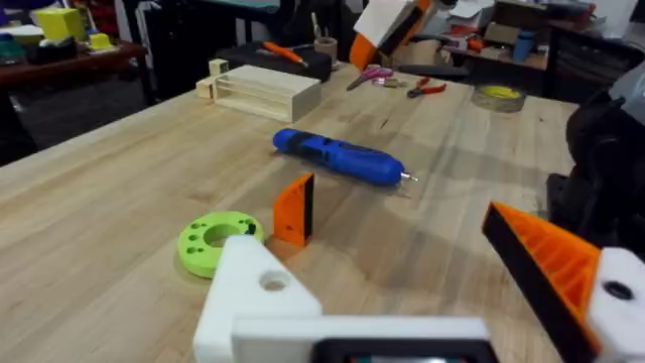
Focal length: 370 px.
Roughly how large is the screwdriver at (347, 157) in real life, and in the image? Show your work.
True span ≈ 22.0 cm
Endpoints: (275, 134), (414, 180)
Span in the image = sqrt((414 - 275)^2 + (180 - 134)^2) = 146 px
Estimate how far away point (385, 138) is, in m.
0.64
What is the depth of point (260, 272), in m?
0.14
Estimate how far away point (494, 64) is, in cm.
202.0
